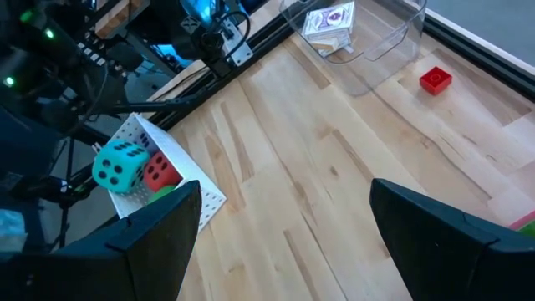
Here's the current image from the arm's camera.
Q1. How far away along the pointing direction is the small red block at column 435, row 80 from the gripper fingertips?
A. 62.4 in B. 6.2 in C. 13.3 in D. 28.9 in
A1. C

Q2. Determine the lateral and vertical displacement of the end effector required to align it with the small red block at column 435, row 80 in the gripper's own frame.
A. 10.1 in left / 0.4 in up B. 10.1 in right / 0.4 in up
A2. B

